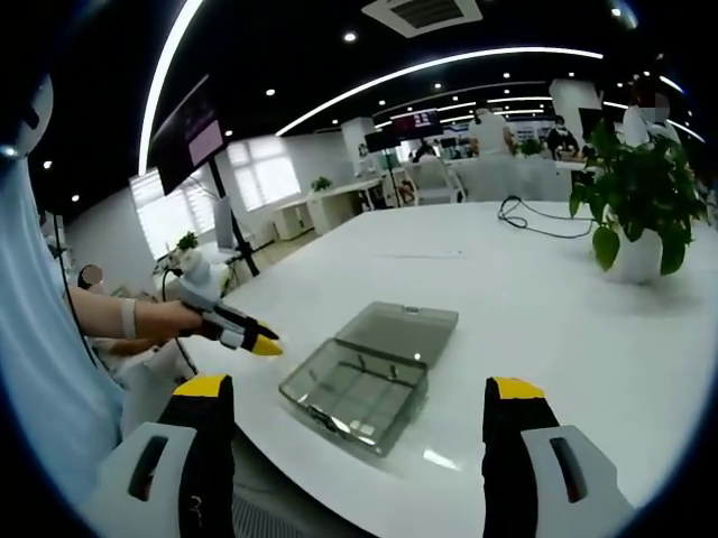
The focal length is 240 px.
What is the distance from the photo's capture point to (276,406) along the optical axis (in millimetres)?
299

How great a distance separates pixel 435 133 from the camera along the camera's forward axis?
2292 millimetres

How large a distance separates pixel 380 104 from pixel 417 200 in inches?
161.27

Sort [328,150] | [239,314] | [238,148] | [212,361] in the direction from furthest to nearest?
[328,150]
[238,148]
[212,361]
[239,314]

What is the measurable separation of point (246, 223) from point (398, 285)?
485.8 cm

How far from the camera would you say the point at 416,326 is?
35.1cm

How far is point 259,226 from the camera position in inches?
188.42

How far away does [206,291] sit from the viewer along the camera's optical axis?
10.89 inches

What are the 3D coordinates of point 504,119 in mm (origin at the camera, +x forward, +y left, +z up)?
(1544, -1337, 1436)

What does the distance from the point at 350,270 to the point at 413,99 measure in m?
5.665

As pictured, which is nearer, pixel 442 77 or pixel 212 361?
pixel 212 361

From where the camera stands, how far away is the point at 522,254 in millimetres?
476

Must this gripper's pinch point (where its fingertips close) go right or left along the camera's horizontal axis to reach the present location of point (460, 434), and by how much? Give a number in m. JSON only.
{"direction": "right", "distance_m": 0.105}

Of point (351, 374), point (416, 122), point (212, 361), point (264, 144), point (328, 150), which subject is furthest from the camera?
point (328, 150)

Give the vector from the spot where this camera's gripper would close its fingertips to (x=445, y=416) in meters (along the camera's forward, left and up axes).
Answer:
(0.099, -0.095, -0.102)

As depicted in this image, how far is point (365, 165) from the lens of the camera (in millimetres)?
4182

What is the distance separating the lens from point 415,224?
2.975ft

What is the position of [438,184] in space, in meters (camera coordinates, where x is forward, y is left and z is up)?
(2.010, -0.726, 0.835)

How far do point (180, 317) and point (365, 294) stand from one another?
382mm

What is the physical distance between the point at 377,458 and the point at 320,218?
4044 millimetres

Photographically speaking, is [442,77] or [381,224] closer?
[381,224]

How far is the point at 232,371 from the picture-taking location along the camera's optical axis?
0.391 meters

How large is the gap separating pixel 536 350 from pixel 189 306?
492 mm

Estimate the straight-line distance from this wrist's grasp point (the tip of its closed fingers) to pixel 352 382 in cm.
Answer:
21.0

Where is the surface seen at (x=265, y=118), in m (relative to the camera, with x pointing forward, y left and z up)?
(4.080, 2.066, 3.418)

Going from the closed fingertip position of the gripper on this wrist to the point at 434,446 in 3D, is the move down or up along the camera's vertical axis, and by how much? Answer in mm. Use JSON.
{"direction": "down", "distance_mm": 122}

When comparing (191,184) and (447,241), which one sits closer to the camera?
(447,241)
